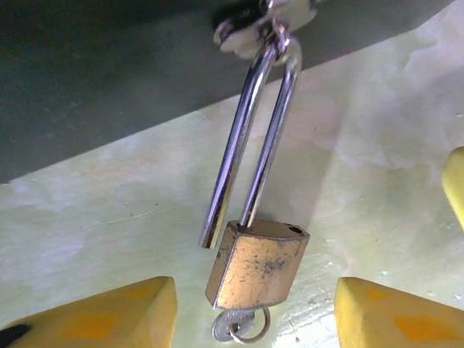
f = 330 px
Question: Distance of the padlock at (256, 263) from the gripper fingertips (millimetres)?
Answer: 5 mm

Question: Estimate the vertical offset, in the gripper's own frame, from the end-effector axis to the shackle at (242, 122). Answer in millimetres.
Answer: 42 mm up

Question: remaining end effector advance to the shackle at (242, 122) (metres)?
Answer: 0.011 m

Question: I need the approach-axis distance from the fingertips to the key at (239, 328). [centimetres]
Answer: 0.5 cm

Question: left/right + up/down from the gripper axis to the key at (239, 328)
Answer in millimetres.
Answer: 6 mm left, 33 mm down

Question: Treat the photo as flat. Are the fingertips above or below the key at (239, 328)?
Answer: above

